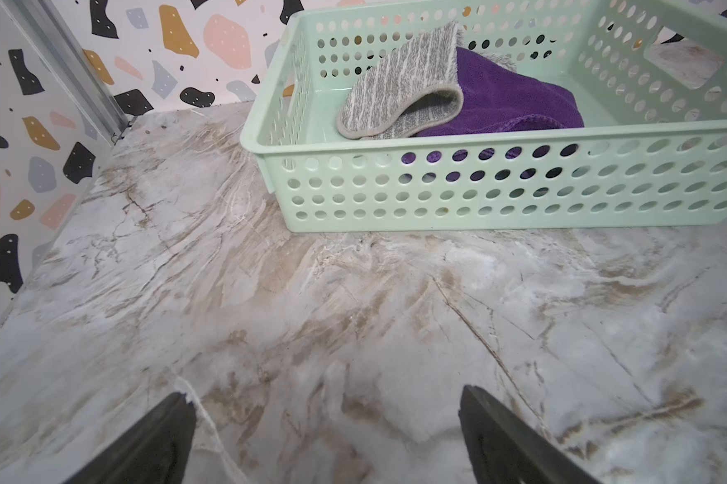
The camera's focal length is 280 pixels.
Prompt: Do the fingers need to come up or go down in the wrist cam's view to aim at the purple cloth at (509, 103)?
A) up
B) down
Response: A)

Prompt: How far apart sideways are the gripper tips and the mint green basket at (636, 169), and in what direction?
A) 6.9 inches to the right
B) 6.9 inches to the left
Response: A)

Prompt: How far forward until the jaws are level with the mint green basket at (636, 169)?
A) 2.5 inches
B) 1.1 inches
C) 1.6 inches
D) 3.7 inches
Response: D)

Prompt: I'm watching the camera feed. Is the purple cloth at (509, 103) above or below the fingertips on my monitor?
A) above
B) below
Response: A)

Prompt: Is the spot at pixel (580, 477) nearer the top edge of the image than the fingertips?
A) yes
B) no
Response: B)

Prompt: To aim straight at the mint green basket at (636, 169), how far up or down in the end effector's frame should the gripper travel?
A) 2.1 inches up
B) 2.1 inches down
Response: A)

